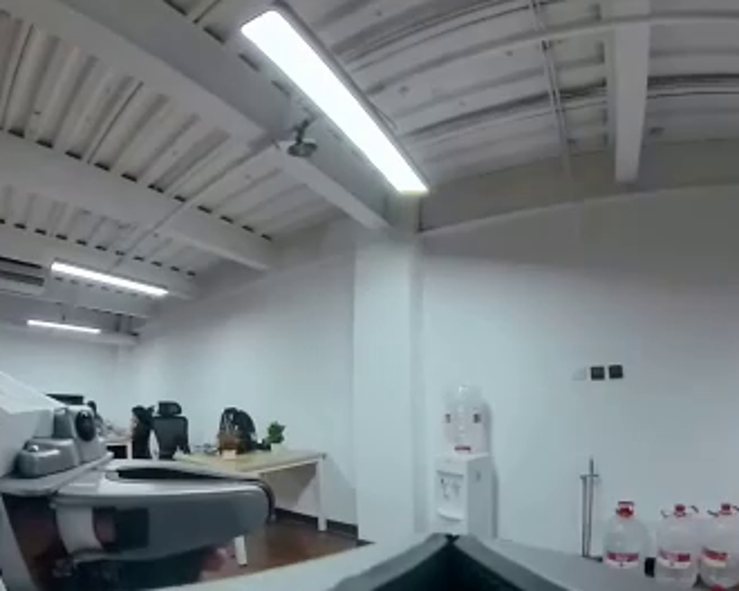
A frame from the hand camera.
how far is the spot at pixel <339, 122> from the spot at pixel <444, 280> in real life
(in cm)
129.9 cm

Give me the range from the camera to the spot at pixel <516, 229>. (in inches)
86.2 in

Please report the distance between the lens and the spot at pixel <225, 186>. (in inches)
111.5 in

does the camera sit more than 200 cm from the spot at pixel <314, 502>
yes

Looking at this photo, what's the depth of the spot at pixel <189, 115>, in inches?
81.8 in

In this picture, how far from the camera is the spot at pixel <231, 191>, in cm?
290.2 cm

